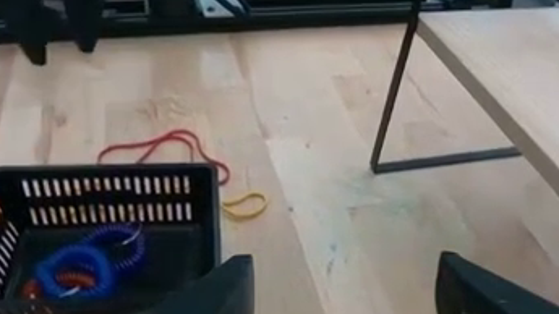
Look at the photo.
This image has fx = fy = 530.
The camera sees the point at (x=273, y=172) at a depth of 0.454 meters.
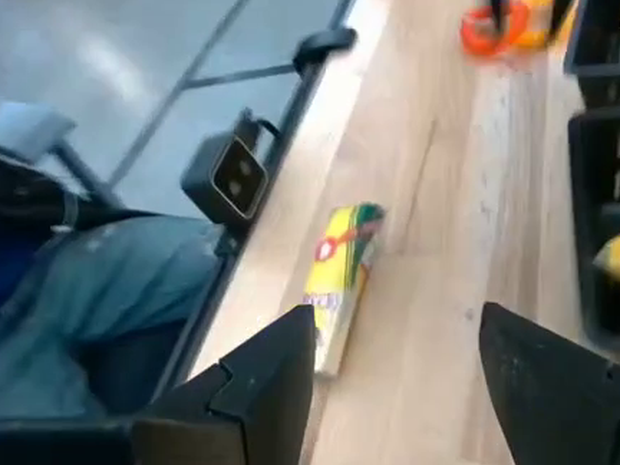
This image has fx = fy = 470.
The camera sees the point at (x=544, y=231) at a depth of 0.230 meters.
